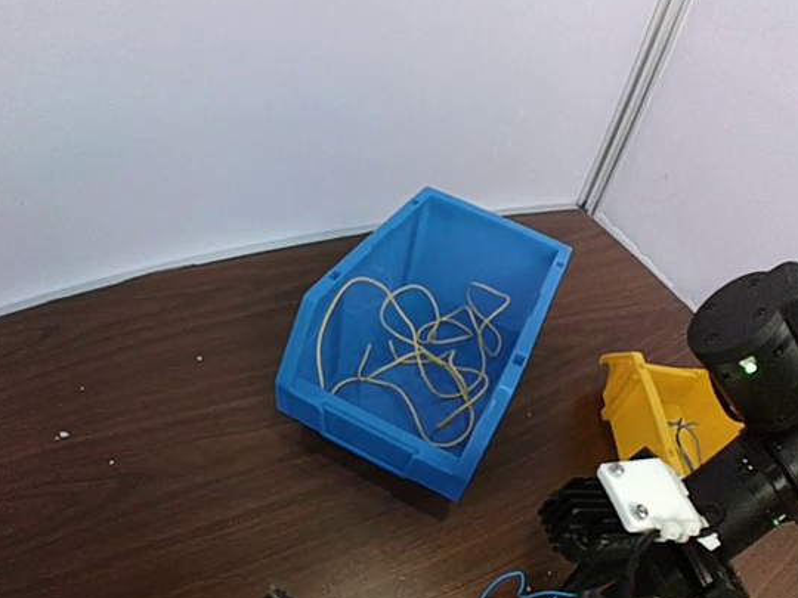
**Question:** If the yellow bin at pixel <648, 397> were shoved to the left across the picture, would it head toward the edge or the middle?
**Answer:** The middle.

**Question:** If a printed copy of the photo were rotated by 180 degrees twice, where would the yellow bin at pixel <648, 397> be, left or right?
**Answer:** Right.

